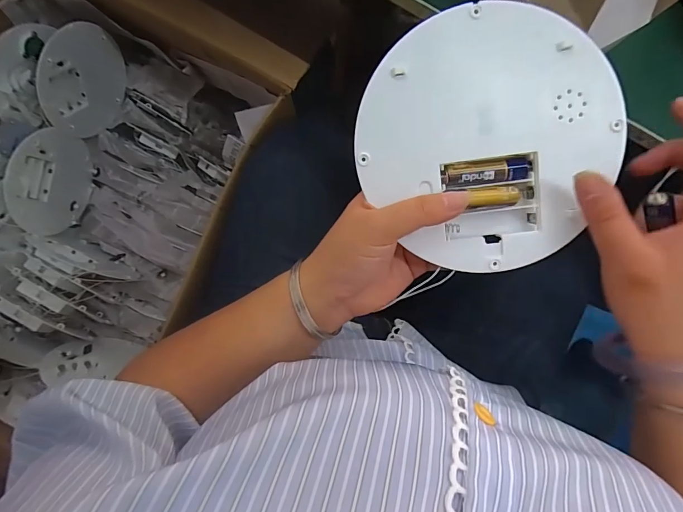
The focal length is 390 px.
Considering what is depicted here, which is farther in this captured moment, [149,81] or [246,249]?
[149,81]

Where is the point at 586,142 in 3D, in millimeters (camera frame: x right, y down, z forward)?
(142, -66, 226)

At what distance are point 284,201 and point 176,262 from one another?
0.29m

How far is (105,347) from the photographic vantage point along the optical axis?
1.919 ft

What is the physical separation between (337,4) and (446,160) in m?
0.41

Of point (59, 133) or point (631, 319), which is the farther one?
point (59, 133)

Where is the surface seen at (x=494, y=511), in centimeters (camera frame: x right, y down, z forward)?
(6.2, 10.4, 15.8)

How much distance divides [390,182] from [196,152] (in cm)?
47.3

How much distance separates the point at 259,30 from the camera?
0.48m

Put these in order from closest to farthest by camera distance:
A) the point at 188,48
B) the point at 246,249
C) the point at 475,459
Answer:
the point at 475,459
the point at 246,249
the point at 188,48

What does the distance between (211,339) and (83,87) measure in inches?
18.79

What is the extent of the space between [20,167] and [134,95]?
0.665ft

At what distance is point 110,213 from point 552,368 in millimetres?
676

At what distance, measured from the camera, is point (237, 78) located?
503 millimetres

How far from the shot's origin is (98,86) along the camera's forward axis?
1.838 feet

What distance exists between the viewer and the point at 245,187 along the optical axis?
441 millimetres

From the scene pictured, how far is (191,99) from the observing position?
60.3cm

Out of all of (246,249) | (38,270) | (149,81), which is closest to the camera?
(246,249)

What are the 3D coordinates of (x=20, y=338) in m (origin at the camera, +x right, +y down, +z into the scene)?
(-0.436, 0.112, 0.531)

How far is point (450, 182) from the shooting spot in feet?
0.79

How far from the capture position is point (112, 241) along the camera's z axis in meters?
0.62

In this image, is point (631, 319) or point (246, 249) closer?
point (631, 319)

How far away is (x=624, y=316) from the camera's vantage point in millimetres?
219
